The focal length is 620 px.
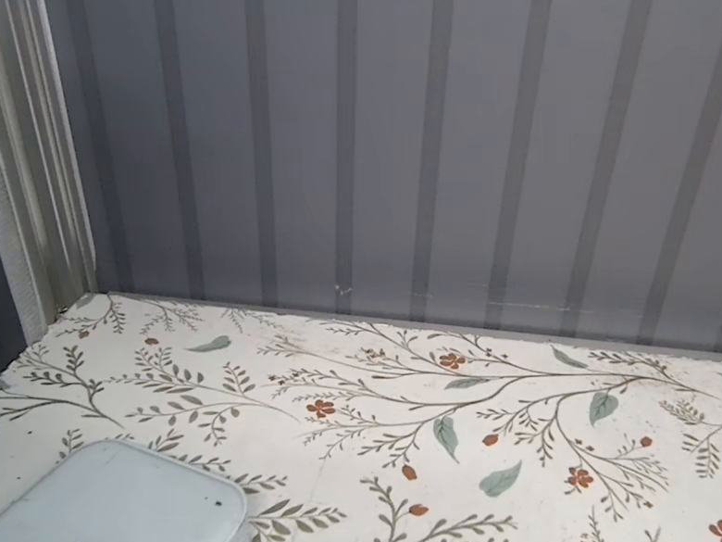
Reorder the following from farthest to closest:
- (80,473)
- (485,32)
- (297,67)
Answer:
1. (297,67)
2. (485,32)
3. (80,473)

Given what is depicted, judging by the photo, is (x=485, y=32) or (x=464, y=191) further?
(x=464, y=191)

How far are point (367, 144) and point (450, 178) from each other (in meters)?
0.06

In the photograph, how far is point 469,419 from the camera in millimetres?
340

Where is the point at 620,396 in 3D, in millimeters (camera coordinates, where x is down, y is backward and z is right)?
(71, -360, 156)

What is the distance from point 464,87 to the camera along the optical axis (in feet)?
1.30

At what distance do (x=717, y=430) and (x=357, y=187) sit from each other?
263 mm

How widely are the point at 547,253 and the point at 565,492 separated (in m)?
0.18

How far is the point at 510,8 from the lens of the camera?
0.37 metres

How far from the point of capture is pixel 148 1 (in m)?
0.41

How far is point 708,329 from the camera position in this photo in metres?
0.44

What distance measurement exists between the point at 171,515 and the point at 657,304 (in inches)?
13.81

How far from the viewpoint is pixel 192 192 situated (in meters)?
0.45

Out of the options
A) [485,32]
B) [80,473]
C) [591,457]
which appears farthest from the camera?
[485,32]

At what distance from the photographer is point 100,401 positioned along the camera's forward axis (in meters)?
0.35

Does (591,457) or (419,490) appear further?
(591,457)

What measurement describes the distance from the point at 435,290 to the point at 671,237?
0.16 m

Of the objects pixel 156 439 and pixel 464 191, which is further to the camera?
pixel 464 191

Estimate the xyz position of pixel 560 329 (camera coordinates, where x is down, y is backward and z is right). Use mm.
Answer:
(42, -449, 148)

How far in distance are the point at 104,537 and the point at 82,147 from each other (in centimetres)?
29.6

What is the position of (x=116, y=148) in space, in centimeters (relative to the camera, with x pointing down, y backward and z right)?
(-7.6, -45.1, -16.8)

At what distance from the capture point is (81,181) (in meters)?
0.46

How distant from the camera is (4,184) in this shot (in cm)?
43.0
